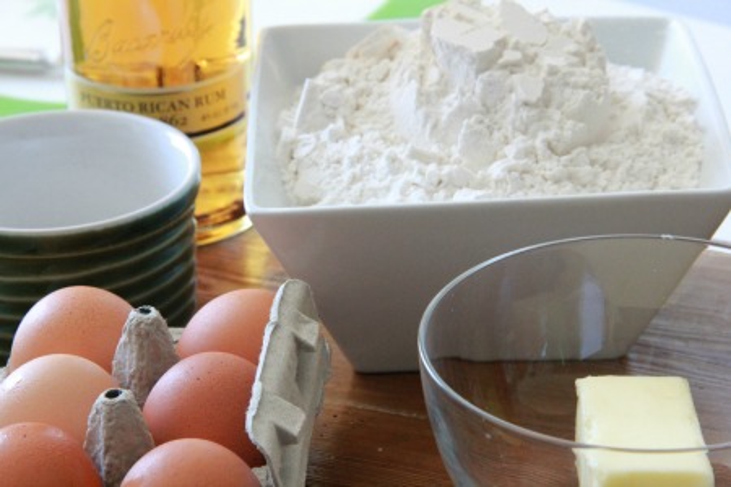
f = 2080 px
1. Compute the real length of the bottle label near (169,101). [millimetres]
77 millimetres
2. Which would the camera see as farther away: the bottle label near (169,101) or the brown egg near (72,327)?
the bottle label
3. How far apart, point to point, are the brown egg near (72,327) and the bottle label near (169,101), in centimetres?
17.9 centimetres
